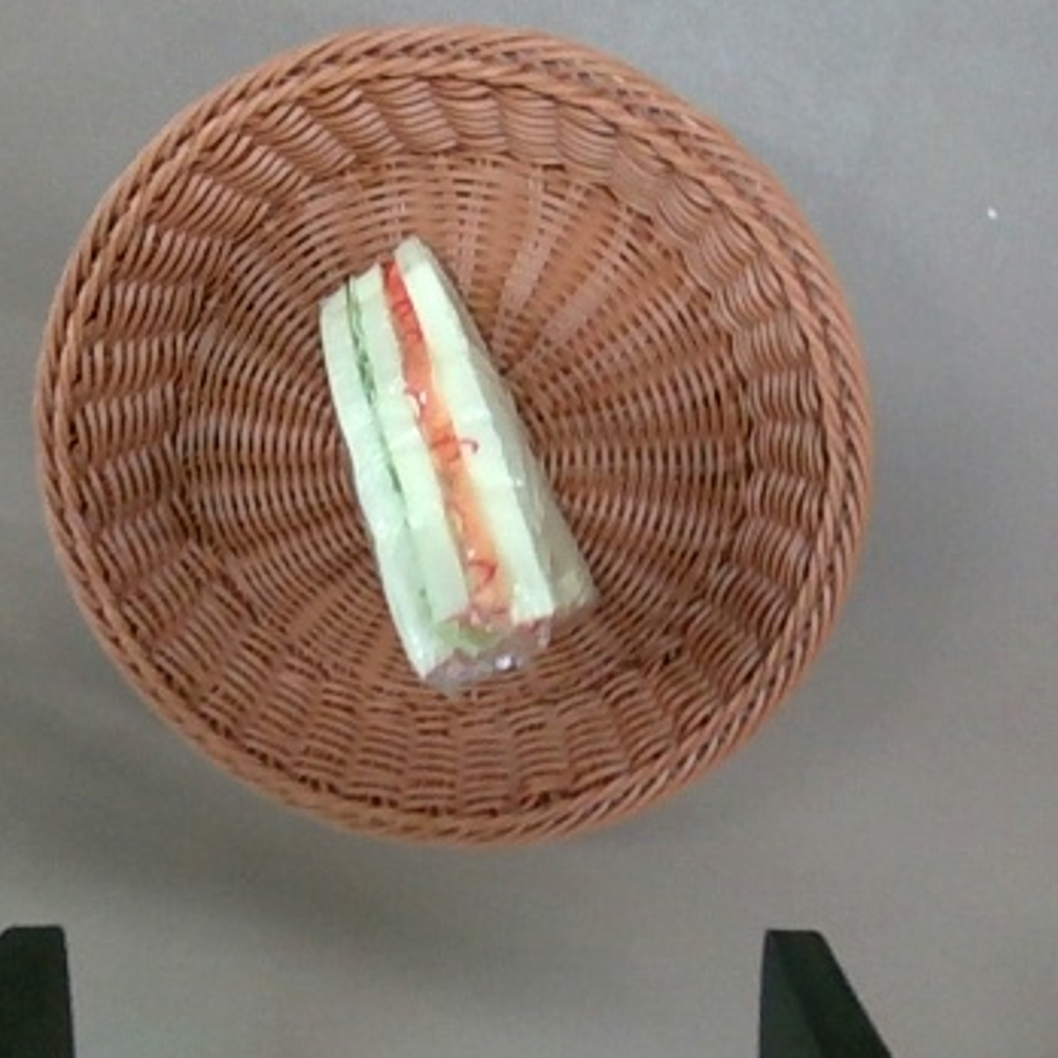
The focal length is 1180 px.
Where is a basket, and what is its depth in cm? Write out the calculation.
Pixel: (649, 287)
Opposite edges: (41, 436), (867, 436)
Apparent size = 867 - 41 = 826 px
Real size: about 28.6 cm
Distance from the camera = focal length * real size / apparent size = 1180 * 28.6 / 826 = 40.9 cm
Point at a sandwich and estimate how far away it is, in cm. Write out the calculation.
Pixel: (481, 567)
Opposite edges: (360, 497), (522, 426)
Apparent size = sqrt((522 - 360)^2 + (497 - 426)^2) = 177 px
Real size: about 5.7 cm
Distance from the camera = focal length * real size / apparent size = 1180 * 5.7 / 177 = 38.0 cm
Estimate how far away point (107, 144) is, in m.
0.43
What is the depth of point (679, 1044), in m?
0.55
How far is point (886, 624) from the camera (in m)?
0.47
